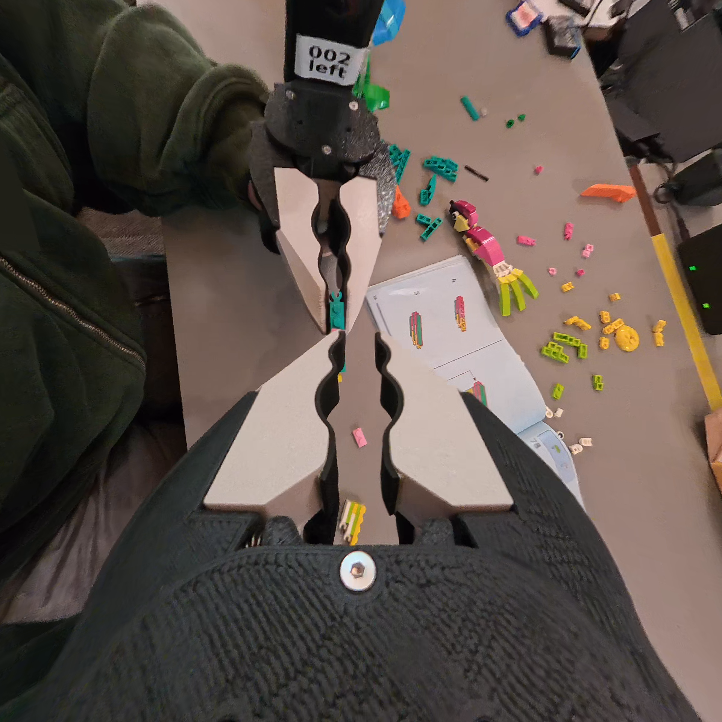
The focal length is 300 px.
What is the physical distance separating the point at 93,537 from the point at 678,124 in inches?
35.19

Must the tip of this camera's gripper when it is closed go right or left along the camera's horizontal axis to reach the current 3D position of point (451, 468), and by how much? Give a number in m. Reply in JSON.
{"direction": "right", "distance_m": 0.022}

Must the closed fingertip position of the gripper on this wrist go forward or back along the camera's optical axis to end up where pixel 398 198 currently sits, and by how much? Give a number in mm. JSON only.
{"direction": "forward", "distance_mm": 165}

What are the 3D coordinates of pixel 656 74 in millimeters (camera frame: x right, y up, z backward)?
(443, 430, -454)

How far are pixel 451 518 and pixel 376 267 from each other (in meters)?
0.282

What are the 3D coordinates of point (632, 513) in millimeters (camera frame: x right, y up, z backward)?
(289, -162, -322)

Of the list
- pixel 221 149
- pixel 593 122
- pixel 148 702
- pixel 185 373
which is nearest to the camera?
pixel 148 702

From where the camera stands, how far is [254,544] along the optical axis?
0.202ft

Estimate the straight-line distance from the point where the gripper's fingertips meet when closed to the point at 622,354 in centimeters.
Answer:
37.2

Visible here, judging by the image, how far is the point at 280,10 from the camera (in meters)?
0.343

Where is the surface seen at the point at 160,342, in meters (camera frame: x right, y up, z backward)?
(-0.247, 0.023, -0.373)

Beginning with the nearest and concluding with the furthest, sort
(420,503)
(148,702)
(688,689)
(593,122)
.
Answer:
(148,702) → (420,503) → (688,689) → (593,122)

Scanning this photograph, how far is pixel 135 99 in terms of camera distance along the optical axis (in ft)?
0.734

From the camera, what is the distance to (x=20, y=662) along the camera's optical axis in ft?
0.504

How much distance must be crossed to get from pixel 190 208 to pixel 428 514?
0.329m

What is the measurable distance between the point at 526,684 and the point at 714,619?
0.503 m

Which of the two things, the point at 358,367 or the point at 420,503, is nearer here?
the point at 420,503

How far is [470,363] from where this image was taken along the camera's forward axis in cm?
31.0

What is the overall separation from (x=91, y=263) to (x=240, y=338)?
0.134 metres

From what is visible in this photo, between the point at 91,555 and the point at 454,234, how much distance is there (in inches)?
19.34

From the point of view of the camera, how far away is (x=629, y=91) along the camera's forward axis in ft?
1.568

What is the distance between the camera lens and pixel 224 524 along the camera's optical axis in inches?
2.39

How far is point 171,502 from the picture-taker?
0.065m

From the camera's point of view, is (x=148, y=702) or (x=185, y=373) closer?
(x=148, y=702)

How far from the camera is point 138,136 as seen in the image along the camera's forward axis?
235mm

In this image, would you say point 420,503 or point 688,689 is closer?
point 420,503

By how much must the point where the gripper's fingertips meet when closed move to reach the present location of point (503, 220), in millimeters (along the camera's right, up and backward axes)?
(168, 152, -204)
